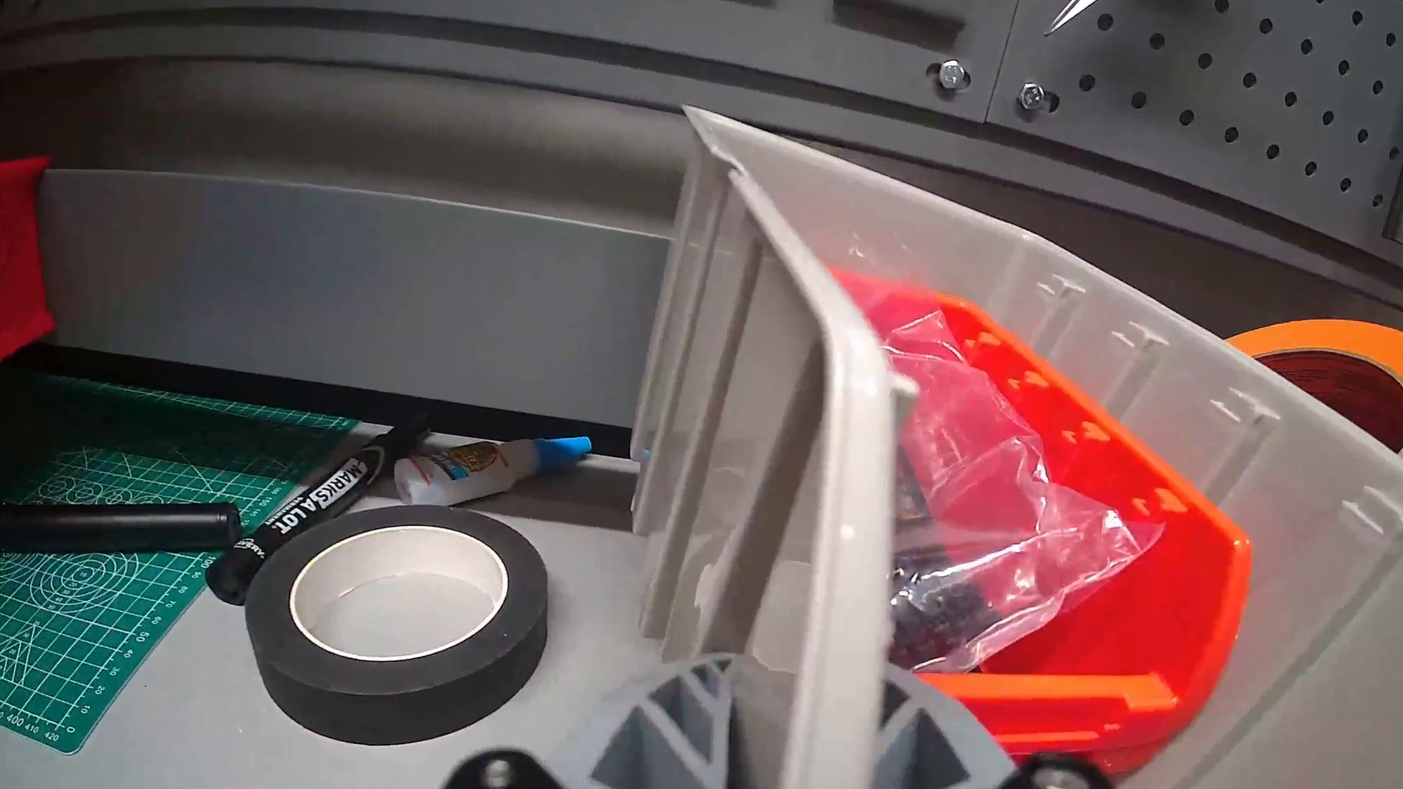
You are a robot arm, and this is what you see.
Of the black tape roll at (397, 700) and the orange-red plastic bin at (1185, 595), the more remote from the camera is the black tape roll.
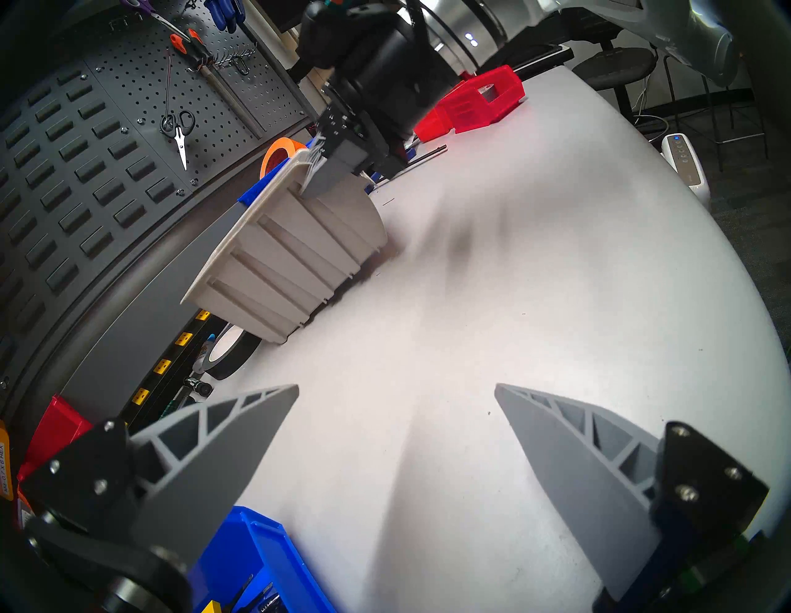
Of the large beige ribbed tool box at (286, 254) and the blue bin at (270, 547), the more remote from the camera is the large beige ribbed tool box.
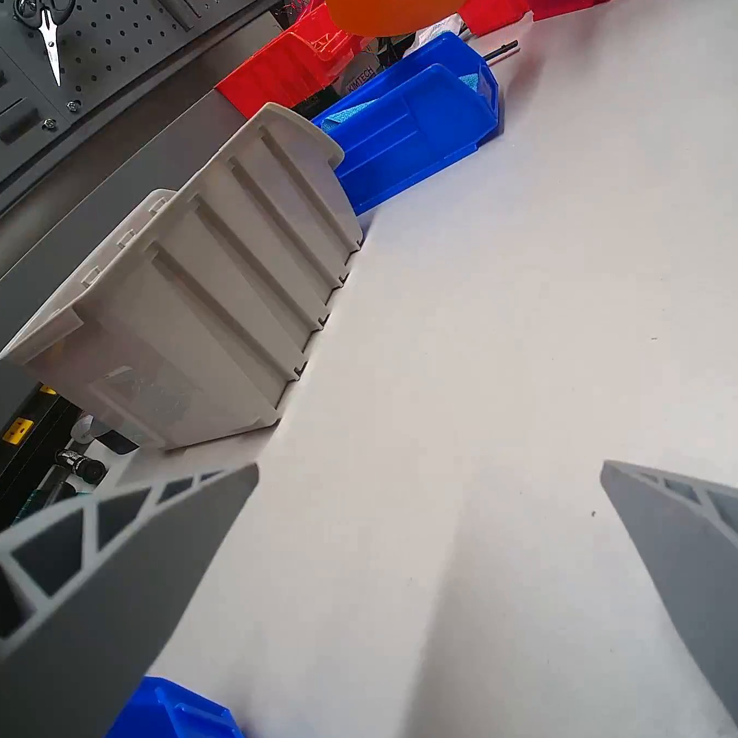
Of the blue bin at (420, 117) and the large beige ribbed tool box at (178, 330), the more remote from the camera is the blue bin.
